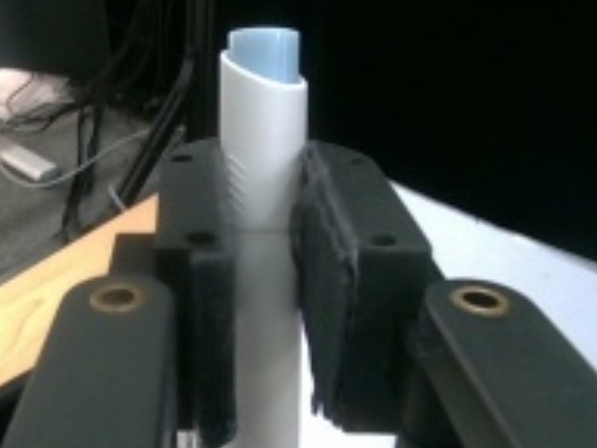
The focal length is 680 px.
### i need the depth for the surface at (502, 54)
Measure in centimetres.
roughly 106.8 cm

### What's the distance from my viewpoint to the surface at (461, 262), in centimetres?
roughly 49.2 cm

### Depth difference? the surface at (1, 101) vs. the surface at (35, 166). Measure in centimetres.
roughly 30.5 cm

